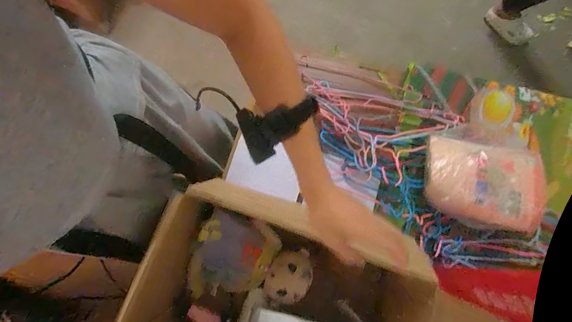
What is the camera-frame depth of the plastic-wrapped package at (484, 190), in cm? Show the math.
Edge pixels: (425, 177), (545, 196)
True size across the view ≈ 28.9 cm
Size in the image = √((545 − 425)² + (196 − 177)²) = 121 px
Focal length ≈ 270 px
Depth = focal length × true size / size in the image = 270 × 28.9 / 121 = 64.5 cm
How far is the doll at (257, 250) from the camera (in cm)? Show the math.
Edge pixels: (187, 267), (313, 267)
True size across the view ≈ 26.0 cm
Size in the image = 313 − 187 = 126 px
Depth = focal length × true size / size in the image = 270 × 26.0 / 126 = 55.7 cm
